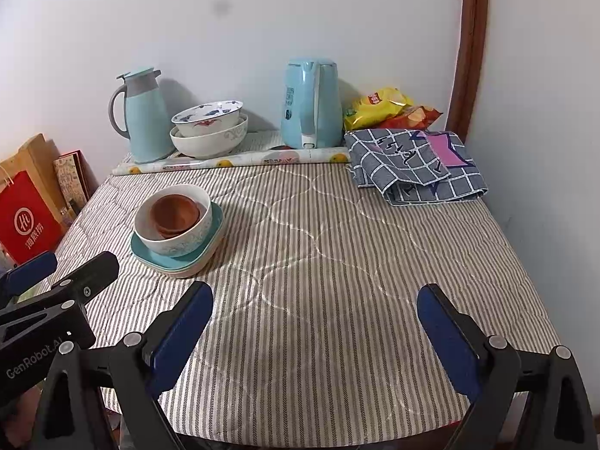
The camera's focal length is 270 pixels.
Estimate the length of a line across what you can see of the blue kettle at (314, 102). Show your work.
True size ~ 12.2 cm
Edge pixels: (284, 104), (340, 102)
Apparent size = sqrt((340 - 284)**2 + (104 - 102)**2) = 56 px
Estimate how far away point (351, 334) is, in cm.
28.3
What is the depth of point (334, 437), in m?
0.193
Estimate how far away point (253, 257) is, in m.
0.372
